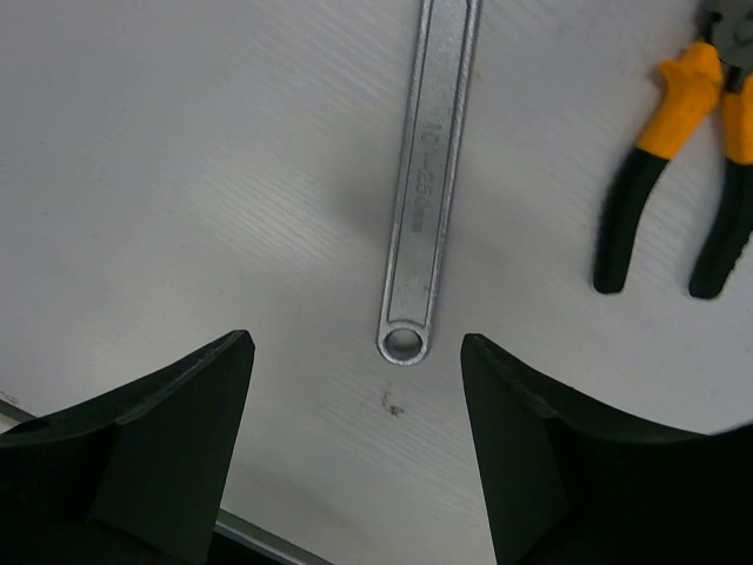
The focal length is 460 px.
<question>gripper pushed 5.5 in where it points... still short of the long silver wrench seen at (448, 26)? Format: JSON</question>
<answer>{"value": false}</answer>
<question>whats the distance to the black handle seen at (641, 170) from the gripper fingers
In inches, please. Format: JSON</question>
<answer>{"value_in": 4.9}</answer>
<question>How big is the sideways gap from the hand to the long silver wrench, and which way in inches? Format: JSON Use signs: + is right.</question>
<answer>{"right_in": 1.3}</answer>
